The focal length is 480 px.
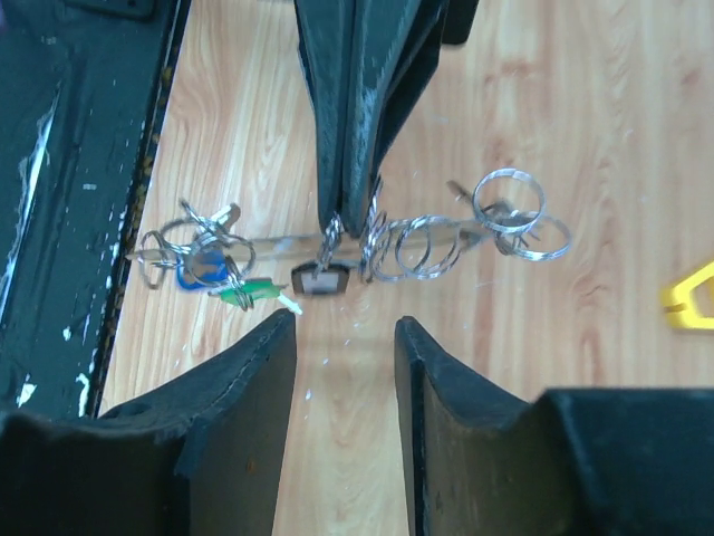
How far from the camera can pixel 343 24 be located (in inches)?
4.70

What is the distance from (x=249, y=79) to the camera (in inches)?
15.01

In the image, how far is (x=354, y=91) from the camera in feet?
0.411

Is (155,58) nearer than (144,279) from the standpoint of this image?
No

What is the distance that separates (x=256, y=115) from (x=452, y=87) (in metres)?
0.169

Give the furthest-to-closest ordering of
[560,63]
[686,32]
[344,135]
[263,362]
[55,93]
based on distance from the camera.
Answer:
1. [686,32]
2. [560,63]
3. [55,93]
4. [344,135]
5. [263,362]

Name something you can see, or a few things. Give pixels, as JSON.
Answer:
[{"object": "keyring", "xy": [250, 260]}, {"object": "keys", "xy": [230, 281]}]

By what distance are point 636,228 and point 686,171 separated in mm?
83

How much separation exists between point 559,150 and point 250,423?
15.98 inches

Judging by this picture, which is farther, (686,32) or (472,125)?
(686,32)

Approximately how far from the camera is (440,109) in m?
0.405

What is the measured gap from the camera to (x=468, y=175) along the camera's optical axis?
397 mm

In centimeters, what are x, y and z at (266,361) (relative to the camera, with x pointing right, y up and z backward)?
(-2.0, -2.0, -10.5)

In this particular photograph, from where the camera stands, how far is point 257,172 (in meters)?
0.368

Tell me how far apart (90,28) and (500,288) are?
1.234 feet

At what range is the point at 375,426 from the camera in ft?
1.143

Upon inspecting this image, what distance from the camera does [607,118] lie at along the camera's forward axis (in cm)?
43.1

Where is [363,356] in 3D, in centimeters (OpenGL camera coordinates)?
(0.5, -6.6, -35.6)
